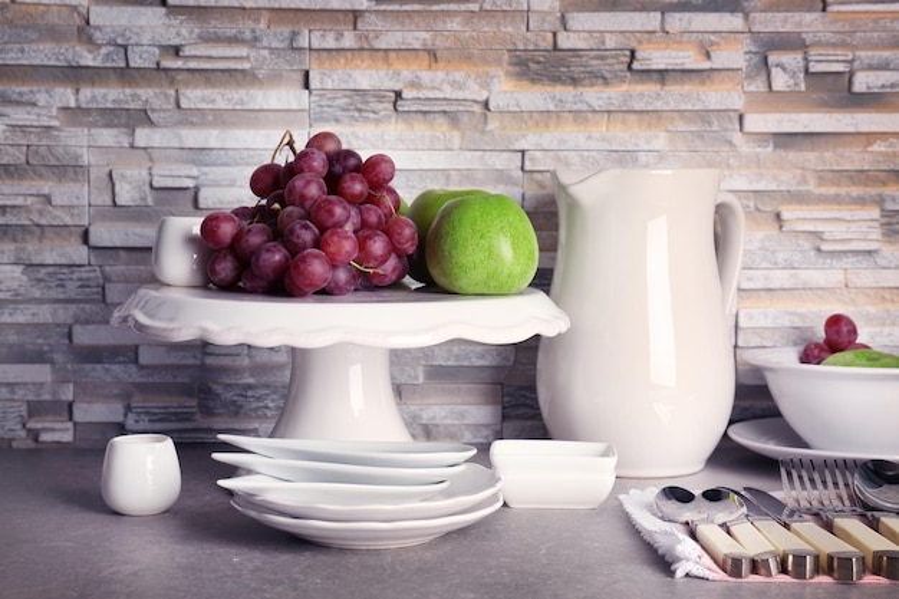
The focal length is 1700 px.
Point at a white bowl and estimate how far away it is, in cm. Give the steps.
Pixel: (555, 473)
Opposite edges: (494, 469), (613, 476)
Apparent size = sqrt((613 - 494)^2 + (476 - 469)^2) = 119 px
Actual size: about 7.9 cm
Distance = focal length * actual size / apparent size = 1700 * 7.9 / 119 = 112.9 cm
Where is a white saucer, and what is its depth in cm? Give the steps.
Pixel: (372, 529)
Opposite edges: (240, 512), (501, 503)
Apparent size = sqrt((501 - 240)^2 + (512 - 503)^2) = 261 px
Actual size: about 15.6 cm
Distance = focal length * actual size / apparent size = 1700 * 15.6 / 261 = 101.6 cm
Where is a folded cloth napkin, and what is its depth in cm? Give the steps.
Pixel: (690, 548)
Opposite edges: (618, 496), (888, 582)
Apparent size = sqrt((888 - 618)^2 + (582 - 496)^2) = 283 px
Actual size: about 17.1 cm
Distance = focal length * actual size / apparent size = 1700 * 17.1 / 283 = 102.7 cm
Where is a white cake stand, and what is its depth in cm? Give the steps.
Pixel: (339, 342)
Opposite edges: (111, 321), (563, 329)
Apparent size = sqrt((563 - 111)^2 + (329 - 321)^2) = 452 px
Actual size: about 28.4 cm
Distance = focal length * actual size / apparent size = 1700 * 28.4 / 452 = 106.8 cm
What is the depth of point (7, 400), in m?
1.32
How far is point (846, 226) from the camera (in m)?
1.32
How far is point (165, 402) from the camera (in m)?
1.32
